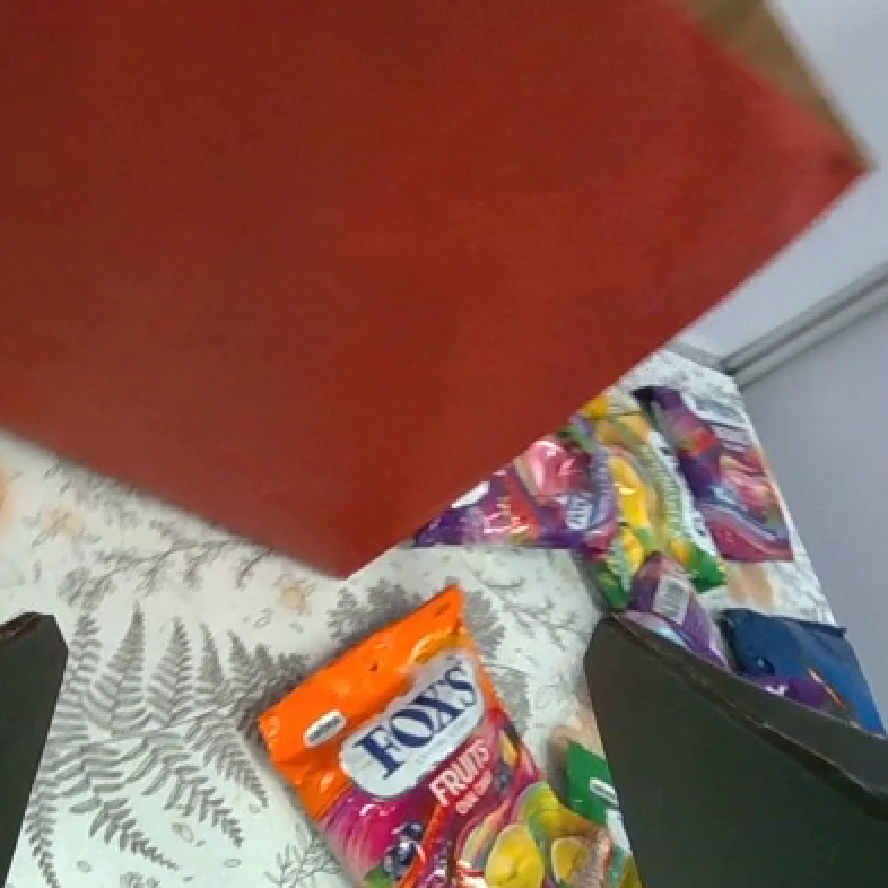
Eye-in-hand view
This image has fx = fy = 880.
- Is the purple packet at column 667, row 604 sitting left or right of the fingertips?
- right
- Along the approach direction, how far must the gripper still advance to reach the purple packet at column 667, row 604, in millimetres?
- 226 millimetres
